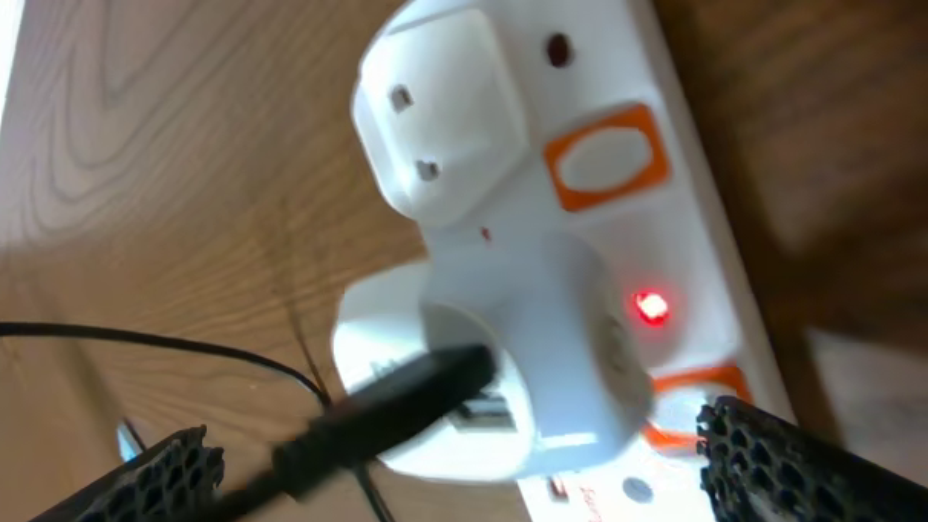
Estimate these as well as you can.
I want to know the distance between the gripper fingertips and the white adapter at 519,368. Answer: 1.1 inches
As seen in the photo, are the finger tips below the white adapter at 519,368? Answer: yes
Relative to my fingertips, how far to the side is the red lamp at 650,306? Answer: 1.7 inches to the right
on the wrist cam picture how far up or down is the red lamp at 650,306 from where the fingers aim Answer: 0.9 inches up
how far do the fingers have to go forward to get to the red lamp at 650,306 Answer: 0.7 inches
